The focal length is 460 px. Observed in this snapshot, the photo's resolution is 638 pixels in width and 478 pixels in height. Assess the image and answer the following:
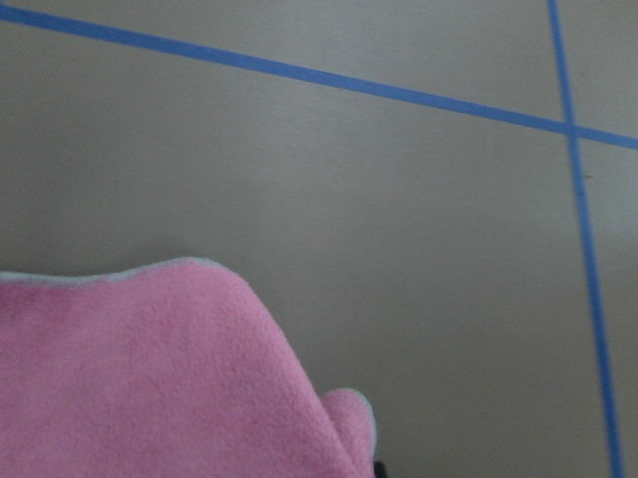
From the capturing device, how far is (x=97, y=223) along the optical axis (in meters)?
0.23

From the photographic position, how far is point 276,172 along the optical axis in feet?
0.88

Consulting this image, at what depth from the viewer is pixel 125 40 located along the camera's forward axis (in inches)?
10.41

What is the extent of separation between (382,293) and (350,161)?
0.08 meters

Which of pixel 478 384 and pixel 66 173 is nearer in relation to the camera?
pixel 66 173

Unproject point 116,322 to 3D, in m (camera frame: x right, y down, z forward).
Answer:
(-0.093, 0.039, 0.211)

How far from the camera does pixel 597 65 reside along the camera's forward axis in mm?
383

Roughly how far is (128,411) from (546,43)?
15.48 inches

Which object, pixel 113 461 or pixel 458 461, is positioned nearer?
pixel 113 461

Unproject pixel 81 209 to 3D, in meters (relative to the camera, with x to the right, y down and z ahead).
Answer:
(-0.120, -0.014, 0.232)

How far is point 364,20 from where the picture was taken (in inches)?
12.66

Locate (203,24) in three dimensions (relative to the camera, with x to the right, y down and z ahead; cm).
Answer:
(-7.2, -13.1, 28.3)

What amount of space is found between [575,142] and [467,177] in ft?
0.35

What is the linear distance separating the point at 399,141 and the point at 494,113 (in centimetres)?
8.5

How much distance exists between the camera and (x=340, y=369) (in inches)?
9.75

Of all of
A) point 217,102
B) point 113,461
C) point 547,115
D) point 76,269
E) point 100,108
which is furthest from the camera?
point 547,115

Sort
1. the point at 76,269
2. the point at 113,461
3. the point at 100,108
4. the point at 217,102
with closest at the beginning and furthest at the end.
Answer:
the point at 113,461 < the point at 76,269 < the point at 100,108 < the point at 217,102

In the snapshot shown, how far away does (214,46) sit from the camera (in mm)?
281

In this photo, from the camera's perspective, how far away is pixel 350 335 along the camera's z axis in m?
0.26

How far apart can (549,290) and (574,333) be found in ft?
0.10

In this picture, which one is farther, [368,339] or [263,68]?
[263,68]

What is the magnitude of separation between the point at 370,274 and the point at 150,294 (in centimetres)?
12.1

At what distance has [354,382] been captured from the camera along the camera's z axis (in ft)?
0.81
